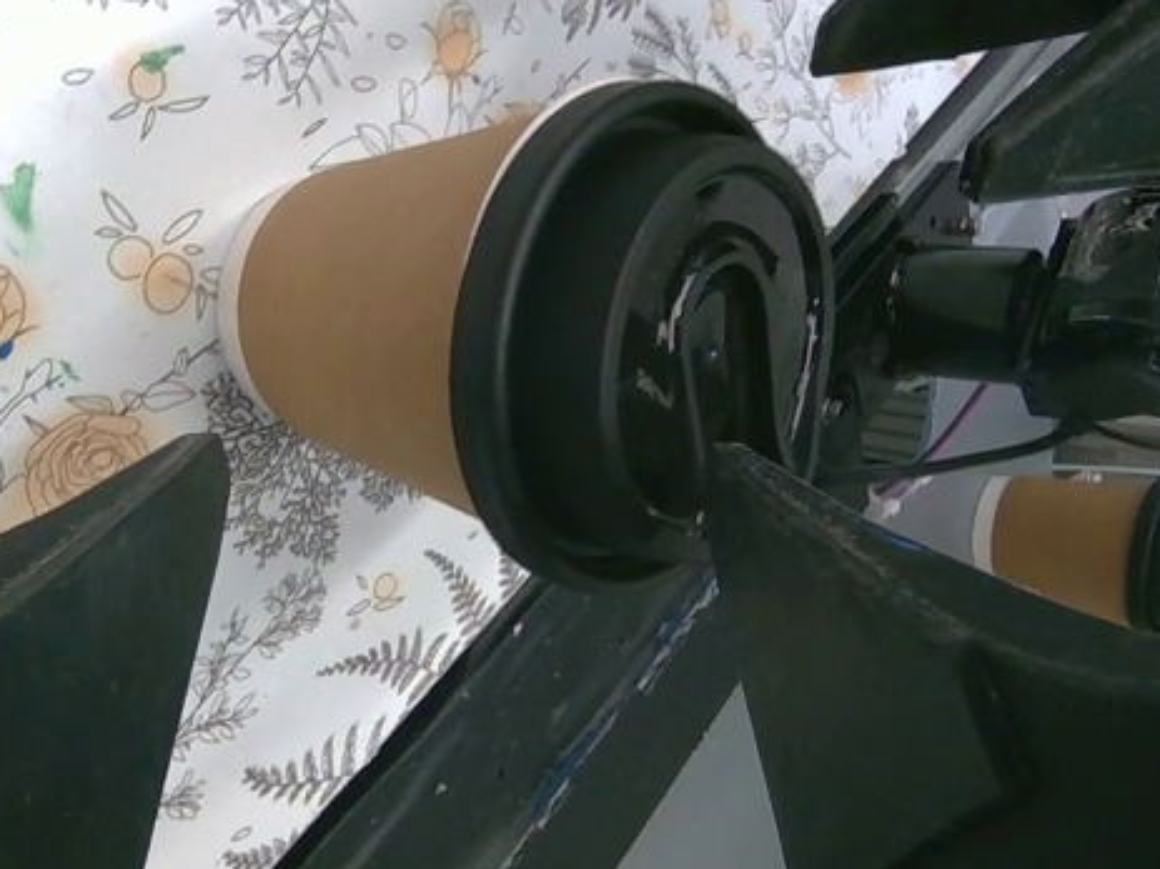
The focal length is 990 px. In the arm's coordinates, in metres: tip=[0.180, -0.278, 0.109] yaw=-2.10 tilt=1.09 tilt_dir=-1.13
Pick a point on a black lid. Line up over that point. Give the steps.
Black lid: pixel (645, 304)
Where the gripper would land: (462, 463)
Error right in the image ≈ 0.016 m
Error up in the image ≈ 0.024 m
Image right, in the arm's axes = (cos(yaw), sin(yaw)) = (cos(-2.10), sin(-2.10)) = (-0.505, -0.863)
Image up, in the arm's axes = (-sin(yaw), cos(yaw)) = (0.863, -0.505)
Move = error right × image right + error up × image up = 0.016 × (-0.505, -0.863) + 0.024 × (0.863, -0.505) = (0.013, -0.026) m
Target = tip + move = (0.180, -0.278) + (0.013, -0.026) = (0.193, -0.304) m
Distance to move = √(0.013² + (-0.026)²) = 0.029 m
Lined up already (within 0.02 m)? 0.029 ≥ 0.02, so no
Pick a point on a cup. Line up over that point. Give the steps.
Cup: pixel (517, 311)
Where the gripper would land: (462, 463)
Error right in the image ≈ 0.001 m
Error up in the image ≈ 0.024 m
Image right, in the arm's axes = (cos(yaw), sin(yaw)) = (cos(-2.10), sin(-2.10)) = (-0.505, -0.863)
Image up, in the arm's axes = (-sin(yaw), cos(yaw)) = (0.863, -0.505)
Move = error right × image right + error up × image up = 0.001 × (-0.505, -0.863) + 0.024 × (0.863, -0.505) = (0.020, -0.013) m
Target = tip + move = (0.180, -0.278) + (0.020, -0.013) = (0.200, -0.291) m
Distance to move = √(0.020² + (-0.013)²) = 0.024 m
Lined up already (within 0.02 m)? 0.024 ≥ 0.02, so no
